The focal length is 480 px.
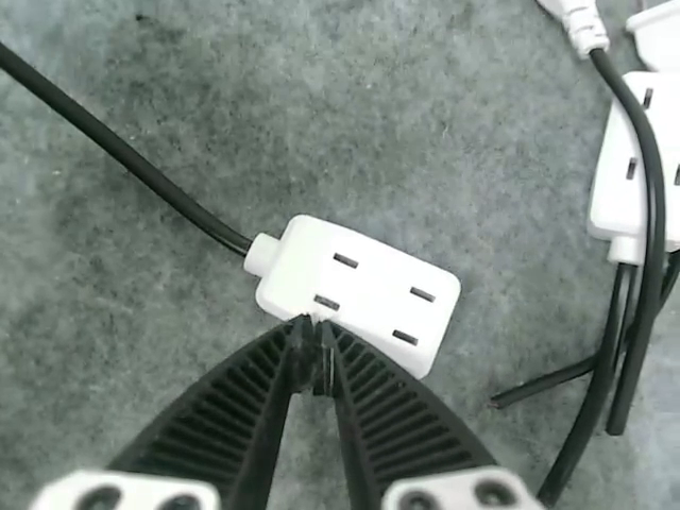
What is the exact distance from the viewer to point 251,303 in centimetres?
14.3

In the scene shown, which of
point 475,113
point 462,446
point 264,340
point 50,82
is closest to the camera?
point 462,446

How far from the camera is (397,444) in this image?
8.6 centimetres

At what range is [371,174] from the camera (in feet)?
0.50

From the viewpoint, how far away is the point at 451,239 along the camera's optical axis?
153 millimetres

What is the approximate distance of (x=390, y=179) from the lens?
15.3cm

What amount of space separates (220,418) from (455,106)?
0.395 ft

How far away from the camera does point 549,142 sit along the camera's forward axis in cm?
16.2

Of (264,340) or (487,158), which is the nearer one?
(264,340)

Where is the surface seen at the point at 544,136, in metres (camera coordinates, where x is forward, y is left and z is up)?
(0.162, -0.070, 0.038)

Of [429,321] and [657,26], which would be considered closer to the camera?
[429,321]

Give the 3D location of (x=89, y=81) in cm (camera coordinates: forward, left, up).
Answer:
(14.4, 7.3, 5.0)

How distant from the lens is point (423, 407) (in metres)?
0.10

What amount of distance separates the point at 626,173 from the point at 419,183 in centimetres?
6.0

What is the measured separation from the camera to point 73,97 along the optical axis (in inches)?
5.63

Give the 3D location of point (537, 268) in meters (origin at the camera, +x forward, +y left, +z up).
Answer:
(0.156, -0.065, -0.006)

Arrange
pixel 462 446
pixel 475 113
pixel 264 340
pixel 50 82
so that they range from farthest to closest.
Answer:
pixel 475 113 → pixel 50 82 → pixel 264 340 → pixel 462 446

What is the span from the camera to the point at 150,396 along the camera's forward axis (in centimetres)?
13.7

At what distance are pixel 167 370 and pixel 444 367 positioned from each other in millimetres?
82

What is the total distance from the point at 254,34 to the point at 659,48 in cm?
13.6

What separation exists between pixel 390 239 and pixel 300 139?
0.04 metres

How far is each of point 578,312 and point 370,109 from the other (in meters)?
0.09
